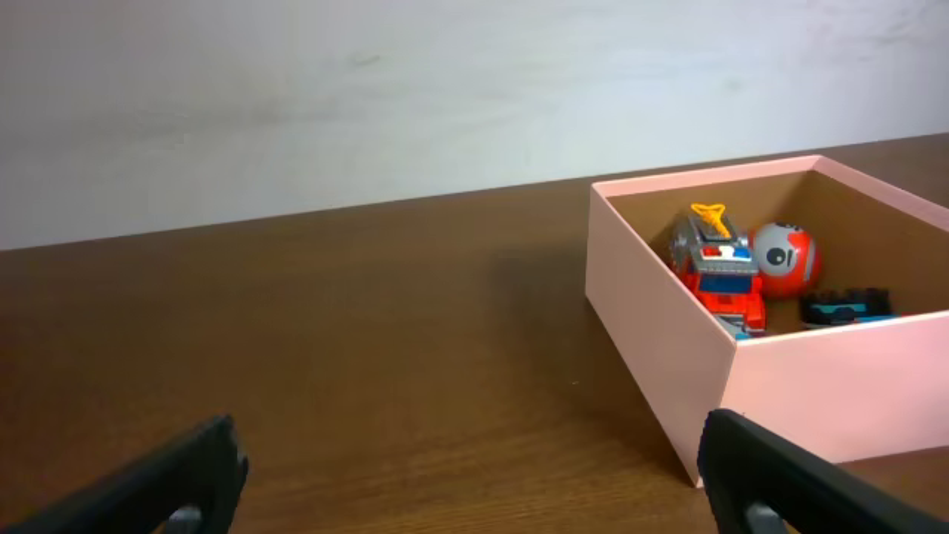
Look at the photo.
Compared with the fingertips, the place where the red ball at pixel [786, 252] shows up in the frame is higher.
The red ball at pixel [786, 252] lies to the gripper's right.
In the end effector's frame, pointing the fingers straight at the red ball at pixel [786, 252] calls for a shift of 23 cm to the right and 7 cm down.
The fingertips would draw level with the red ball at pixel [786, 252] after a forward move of 25 cm.
